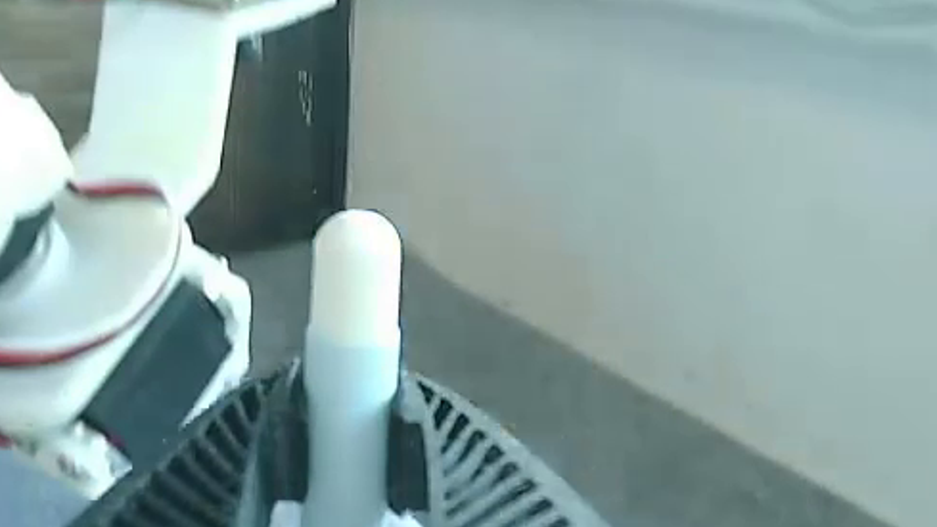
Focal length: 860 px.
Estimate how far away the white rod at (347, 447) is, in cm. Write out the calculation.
True span ≈ 1.1 cm
Edges: (310, 446), (386, 449)
Apparent span = √((386 − 310)² + (449 − 446)²) = 76 px
Distance = focal length × true span ÷ apparent span = 860 × 1.1 ÷ 76 = 12.4 cm
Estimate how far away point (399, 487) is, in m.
0.12
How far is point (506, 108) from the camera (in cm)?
66.0
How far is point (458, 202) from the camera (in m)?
0.73
